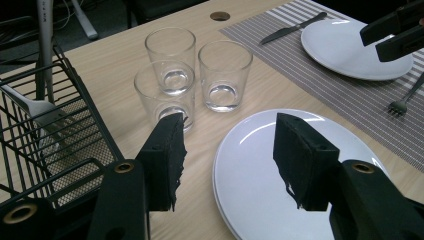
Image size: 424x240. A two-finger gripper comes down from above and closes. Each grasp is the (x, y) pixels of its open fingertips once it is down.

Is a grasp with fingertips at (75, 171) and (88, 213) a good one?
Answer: No

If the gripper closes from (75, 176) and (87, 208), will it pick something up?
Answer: No

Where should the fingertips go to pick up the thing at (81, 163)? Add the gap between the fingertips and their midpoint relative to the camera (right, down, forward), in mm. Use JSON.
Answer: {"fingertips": [[45, 176], [121, 209]], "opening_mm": 64, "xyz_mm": [-88, 50, 146]}

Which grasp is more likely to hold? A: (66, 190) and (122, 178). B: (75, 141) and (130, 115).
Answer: B

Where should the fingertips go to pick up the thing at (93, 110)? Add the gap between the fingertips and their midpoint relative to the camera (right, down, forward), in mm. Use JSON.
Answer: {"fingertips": [[82, 123], [112, 109]], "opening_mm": 30, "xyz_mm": [-110, -3, 211]}

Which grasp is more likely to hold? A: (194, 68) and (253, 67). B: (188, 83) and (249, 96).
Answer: A

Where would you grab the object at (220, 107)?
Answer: [[193, 69], [255, 73]]

